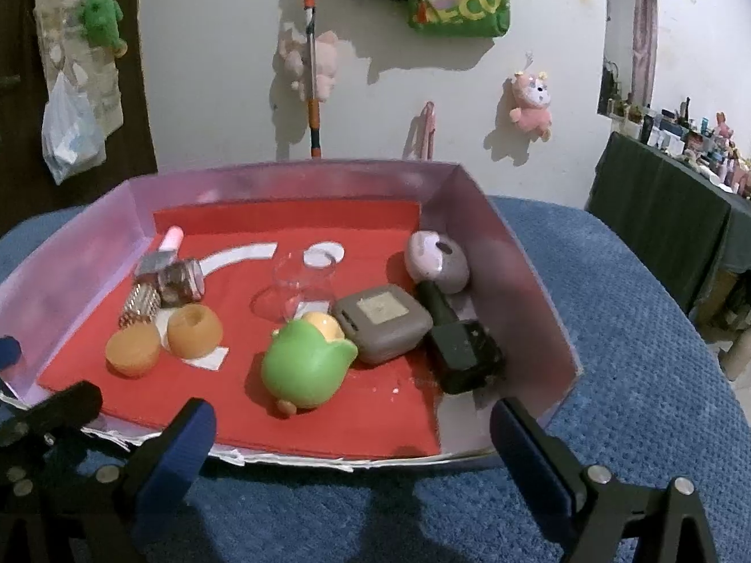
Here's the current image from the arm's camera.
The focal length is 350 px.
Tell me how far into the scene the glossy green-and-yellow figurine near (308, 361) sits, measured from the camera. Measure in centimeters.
Roughly 15.5 centimeters.

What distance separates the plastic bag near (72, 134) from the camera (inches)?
23.9 inches, roughly.

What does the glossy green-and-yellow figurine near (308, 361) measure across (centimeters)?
I'd estimate 4.3 centimeters.

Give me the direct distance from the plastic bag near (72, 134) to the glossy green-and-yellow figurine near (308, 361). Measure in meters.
That's roughly 0.950 meters.

